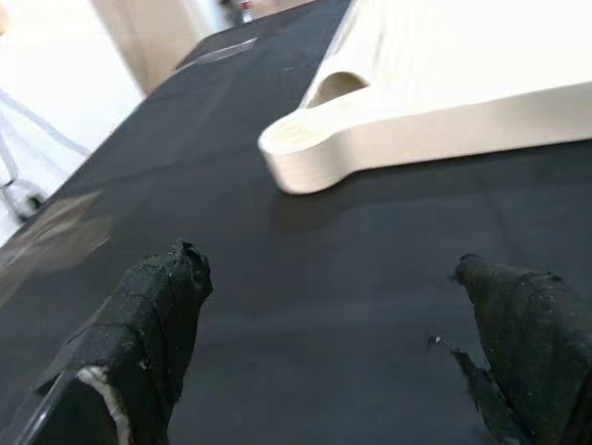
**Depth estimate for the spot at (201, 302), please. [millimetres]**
98 millimetres.

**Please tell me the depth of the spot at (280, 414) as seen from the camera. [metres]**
0.17 metres.

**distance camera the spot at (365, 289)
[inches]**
8 inches.

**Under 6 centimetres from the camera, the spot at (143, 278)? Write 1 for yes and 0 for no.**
0

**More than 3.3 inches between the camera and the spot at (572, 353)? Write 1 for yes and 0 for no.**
0

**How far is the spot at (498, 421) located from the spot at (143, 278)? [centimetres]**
8 centimetres.

